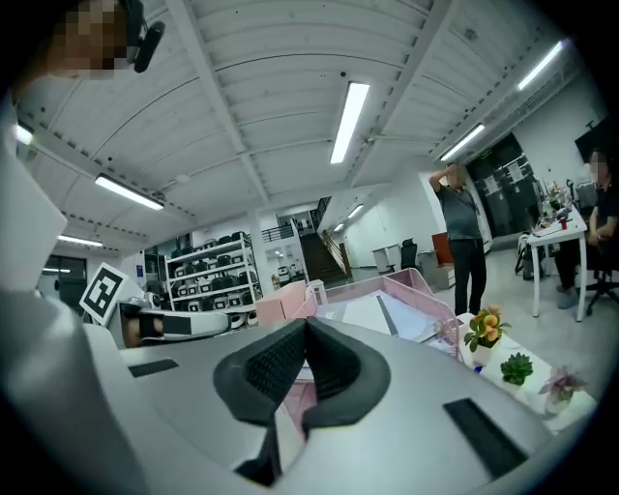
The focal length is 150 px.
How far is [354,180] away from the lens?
3.106 m

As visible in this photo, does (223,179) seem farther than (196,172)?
Yes

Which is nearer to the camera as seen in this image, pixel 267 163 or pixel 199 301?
pixel 267 163

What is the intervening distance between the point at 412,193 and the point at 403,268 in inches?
67.45

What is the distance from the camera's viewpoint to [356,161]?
106.49 inches

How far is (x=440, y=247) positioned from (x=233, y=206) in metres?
4.634

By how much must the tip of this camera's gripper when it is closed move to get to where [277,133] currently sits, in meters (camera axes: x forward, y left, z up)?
(1.607, 0.408, 1.590)

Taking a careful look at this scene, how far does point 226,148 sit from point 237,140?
0.378 metres

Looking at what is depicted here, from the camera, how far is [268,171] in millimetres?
2474

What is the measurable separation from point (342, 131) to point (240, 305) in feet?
11.248

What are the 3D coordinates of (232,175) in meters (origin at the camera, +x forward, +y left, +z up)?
(2.278, 1.315, 1.232)

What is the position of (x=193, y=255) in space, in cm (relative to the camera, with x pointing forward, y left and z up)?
(273.0, 247.3, -22.9)

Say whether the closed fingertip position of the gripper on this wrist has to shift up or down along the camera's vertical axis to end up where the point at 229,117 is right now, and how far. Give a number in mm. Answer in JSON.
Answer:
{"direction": "up", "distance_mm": 1384}

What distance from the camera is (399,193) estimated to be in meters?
3.205

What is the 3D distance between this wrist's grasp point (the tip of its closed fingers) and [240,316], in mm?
3291

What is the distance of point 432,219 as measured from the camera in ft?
8.095

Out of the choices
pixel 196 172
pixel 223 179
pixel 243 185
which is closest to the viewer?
pixel 196 172

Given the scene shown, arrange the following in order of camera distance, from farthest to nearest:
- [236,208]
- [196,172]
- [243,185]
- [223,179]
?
[236,208], [243,185], [223,179], [196,172]

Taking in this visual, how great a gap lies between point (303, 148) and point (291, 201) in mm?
1366

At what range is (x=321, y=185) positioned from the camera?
3.390 metres

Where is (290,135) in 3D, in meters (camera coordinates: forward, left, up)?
(1.800, 0.237, 1.564)

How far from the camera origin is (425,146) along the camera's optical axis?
91.76 inches

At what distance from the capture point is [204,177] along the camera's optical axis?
207.1 centimetres

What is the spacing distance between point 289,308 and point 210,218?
381.5 cm

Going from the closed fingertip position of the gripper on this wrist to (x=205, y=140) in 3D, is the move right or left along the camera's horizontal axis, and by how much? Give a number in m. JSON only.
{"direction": "left", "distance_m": 1.307}

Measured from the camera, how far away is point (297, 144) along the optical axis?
6.552 ft

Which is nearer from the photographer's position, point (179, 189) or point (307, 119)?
point (307, 119)
